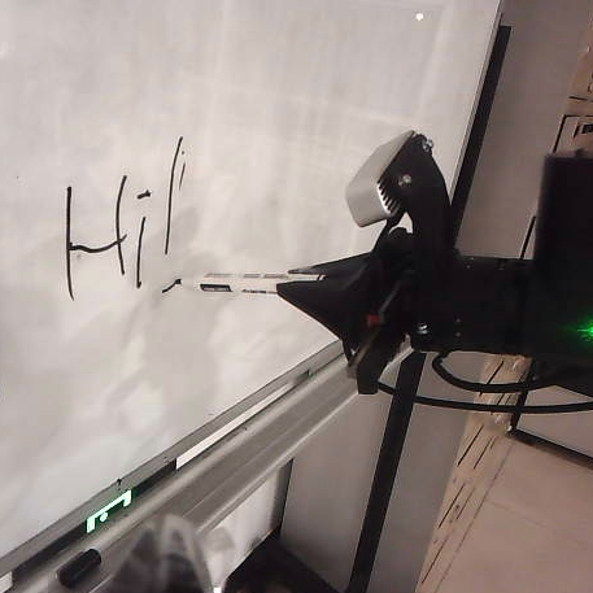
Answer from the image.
gripper advance to level with the marker at (213, 282) (cm) = 34.8
